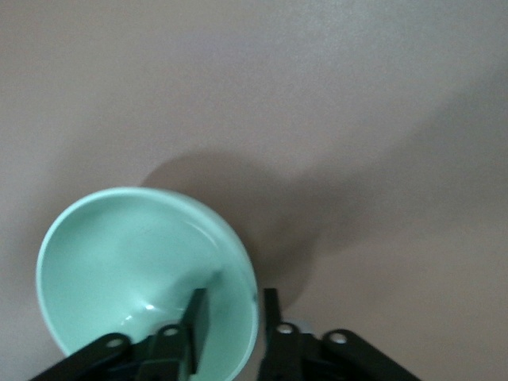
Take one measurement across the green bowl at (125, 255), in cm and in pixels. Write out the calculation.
True size ≈ 12.3 cm
Edge pixels: (38, 257), (256, 300)
Size in pixels = √((256 − 38)² + (300 − 257)²) = 222 px
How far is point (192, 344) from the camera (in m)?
0.125
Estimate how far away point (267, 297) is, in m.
0.148
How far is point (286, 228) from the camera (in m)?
0.206
